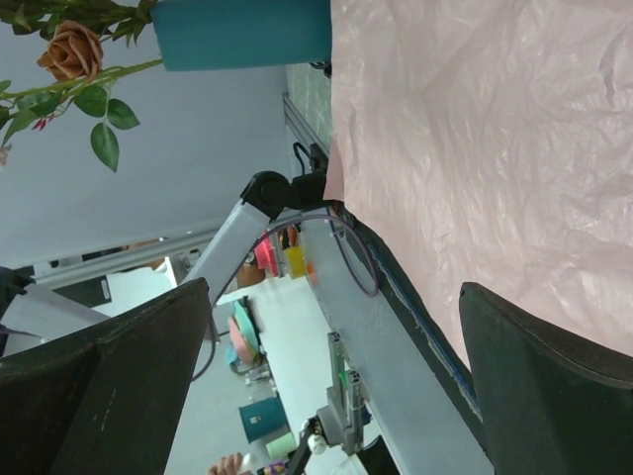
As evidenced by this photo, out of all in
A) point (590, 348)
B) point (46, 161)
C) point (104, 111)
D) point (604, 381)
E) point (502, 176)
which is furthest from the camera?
point (46, 161)

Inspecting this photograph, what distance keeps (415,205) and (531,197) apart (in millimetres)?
166

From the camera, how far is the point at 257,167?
1.026 m

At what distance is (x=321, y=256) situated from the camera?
3.337 ft

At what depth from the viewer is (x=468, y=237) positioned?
378mm

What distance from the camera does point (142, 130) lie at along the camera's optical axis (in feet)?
2.897

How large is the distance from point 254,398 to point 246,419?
306 mm

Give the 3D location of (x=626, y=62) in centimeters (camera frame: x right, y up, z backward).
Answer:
(15.2, 8.5, -19.7)

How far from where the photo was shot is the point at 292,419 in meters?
2.698

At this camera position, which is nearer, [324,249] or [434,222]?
[434,222]

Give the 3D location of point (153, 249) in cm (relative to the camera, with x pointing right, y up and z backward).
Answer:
(-38.7, -3.0, -105.8)

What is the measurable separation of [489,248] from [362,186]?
0.716 ft

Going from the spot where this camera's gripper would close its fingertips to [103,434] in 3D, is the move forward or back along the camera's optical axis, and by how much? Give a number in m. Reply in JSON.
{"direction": "back", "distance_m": 0.060}

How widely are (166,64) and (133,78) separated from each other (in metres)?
0.383

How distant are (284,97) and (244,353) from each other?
2696mm

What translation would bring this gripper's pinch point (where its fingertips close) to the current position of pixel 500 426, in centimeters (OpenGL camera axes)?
(4.1, -3.0, 4.4)

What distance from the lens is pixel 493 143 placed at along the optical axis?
0.312 m

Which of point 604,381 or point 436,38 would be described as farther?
point 436,38

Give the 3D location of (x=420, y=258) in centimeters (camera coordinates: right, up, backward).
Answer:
(11.4, -2.3, -46.2)

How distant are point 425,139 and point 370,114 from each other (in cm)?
9.6

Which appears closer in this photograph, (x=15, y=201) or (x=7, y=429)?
(x=7, y=429)

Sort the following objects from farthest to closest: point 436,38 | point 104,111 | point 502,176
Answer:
1. point 104,111
2. point 436,38
3. point 502,176

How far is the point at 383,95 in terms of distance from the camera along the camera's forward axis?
0.446 metres

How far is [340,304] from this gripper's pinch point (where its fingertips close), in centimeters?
81.9

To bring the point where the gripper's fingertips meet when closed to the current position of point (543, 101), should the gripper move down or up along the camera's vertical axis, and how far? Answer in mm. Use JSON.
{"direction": "up", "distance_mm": 102}

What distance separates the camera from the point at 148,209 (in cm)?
100.2

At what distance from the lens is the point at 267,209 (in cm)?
68.0
